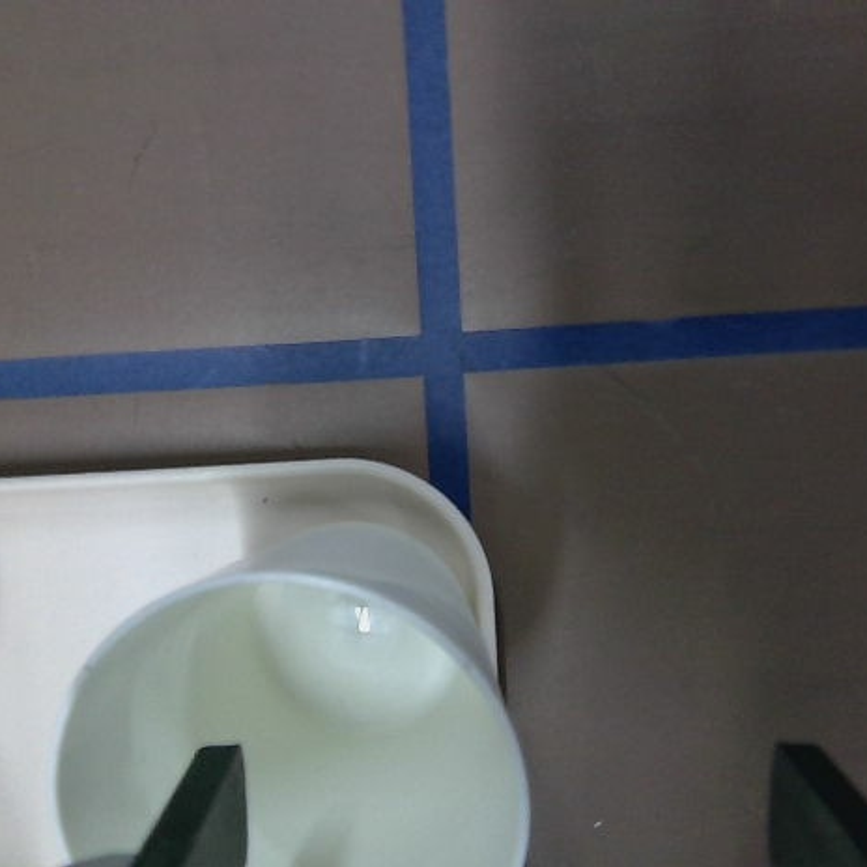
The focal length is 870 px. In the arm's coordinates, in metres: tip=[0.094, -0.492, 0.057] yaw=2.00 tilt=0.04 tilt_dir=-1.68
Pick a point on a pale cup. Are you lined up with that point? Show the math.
Pale cup: pixel (312, 692)
Where the gripper would land: (507, 655)
Gap right in the picture ≈ -0.050 m
Gap up in the picture ≈ -0.008 m
Picture right, in the arm's axes = (cos(yaw), sin(yaw)) = (cos(2.00), sin(2.00)) = (-0.416, 0.909)
Picture up, in the arm's axes = (-sin(yaw), cos(yaw)) = (-0.909, -0.416)
Move = gap right · picture right + gap up · picture up = -0.050 · (-0.416, 0.909) + (-0.008) · (-0.909, -0.416) = (0.028, -0.042) m
New position = tip + move = (0.094, -0.492) + (0.028, -0.042) = (0.122, -0.534) m
Distance to move = √(0.028² + (-0.042)²) = 0.050 m
Lined up (within 0.02 m)? 0.050 ≥ 0.02, so no
